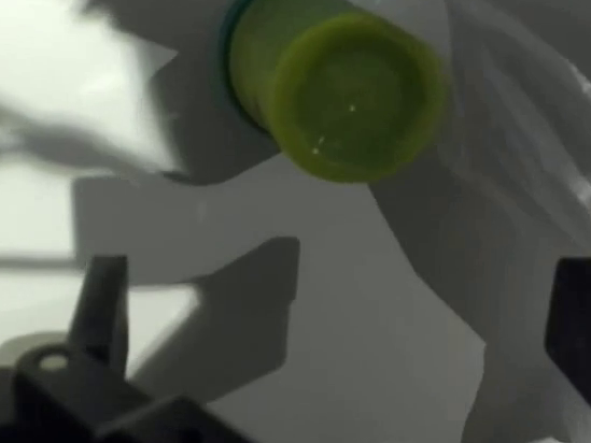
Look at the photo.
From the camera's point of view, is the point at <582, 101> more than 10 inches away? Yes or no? no
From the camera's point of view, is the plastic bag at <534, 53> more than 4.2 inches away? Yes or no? yes
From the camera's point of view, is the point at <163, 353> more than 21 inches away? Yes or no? no
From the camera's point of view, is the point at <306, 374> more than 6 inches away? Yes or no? yes
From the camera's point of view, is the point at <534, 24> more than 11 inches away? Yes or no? no
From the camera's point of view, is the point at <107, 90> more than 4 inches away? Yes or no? yes
